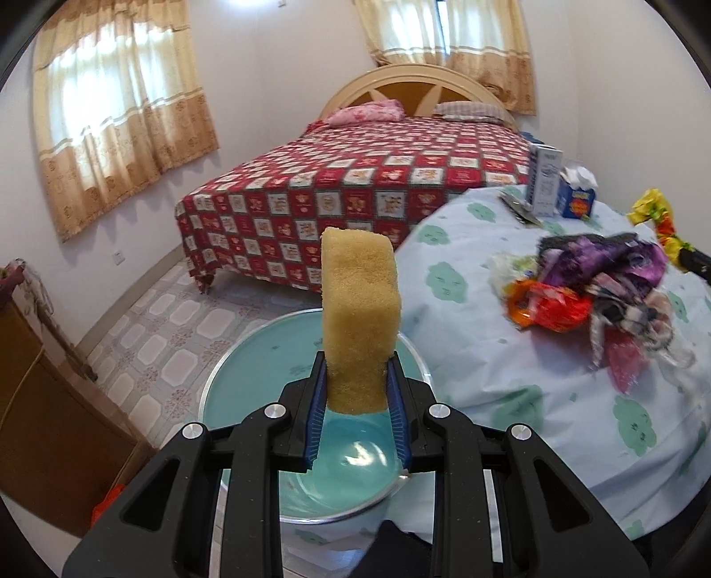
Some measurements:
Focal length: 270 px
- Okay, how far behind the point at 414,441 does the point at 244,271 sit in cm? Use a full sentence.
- Seen from the camera, the point at 244,271 lies further off than the point at 414,441 by about 112 cm.
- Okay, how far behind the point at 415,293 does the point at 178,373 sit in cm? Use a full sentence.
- Seen from the camera, the point at 178,373 lies further off than the point at 415,293 by about 70 cm.
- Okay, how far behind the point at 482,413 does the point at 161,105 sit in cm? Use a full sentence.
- Seen from the camera, the point at 161,105 lies further off than the point at 482,413 by about 110 cm.
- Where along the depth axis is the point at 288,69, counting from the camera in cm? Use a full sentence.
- In this image, the depth of the point at 288,69 is roughly 213 cm.
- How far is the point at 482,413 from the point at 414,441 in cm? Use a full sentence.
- The straight-line distance between the point at 482,413 and the point at 414,441 is 16 cm.
